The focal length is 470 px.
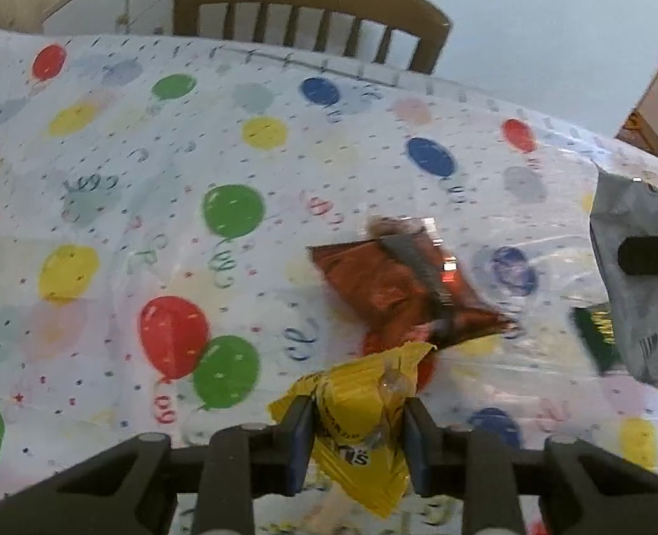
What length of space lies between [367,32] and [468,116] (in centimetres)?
38.1

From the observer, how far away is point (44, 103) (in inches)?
14.25

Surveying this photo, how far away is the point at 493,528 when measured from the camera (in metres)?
0.059

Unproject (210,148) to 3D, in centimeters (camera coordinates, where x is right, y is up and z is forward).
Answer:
(-9.2, 9.3, 34.9)

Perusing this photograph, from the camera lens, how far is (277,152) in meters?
0.360

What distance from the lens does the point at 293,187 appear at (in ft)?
1.106

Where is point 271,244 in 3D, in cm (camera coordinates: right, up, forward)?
(-3.7, 1.5, 29.8)

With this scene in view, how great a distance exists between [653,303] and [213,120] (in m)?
0.343

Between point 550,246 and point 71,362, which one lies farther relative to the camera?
point 550,246

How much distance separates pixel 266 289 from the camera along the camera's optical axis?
0.902 ft

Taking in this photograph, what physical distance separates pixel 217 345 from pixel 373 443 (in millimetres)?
135

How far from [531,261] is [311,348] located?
187 mm

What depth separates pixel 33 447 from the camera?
18.8 centimetres

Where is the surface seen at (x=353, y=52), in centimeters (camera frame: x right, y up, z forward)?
(3.7, 37.2, 75.4)

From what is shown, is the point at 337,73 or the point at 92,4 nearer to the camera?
the point at 337,73

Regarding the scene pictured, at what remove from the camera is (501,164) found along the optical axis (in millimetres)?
411

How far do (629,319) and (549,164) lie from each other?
0.938ft

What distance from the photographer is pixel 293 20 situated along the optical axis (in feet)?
2.367

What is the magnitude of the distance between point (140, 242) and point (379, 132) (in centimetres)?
22.7

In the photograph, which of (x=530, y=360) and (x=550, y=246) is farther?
(x=550, y=246)

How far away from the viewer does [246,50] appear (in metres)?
0.440

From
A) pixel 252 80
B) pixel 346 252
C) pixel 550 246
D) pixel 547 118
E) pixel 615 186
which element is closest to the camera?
pixel 615 186

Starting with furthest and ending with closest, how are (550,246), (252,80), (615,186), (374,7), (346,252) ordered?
(374,7)
(252,80)
(550,246)
(346,252)
(615,186)
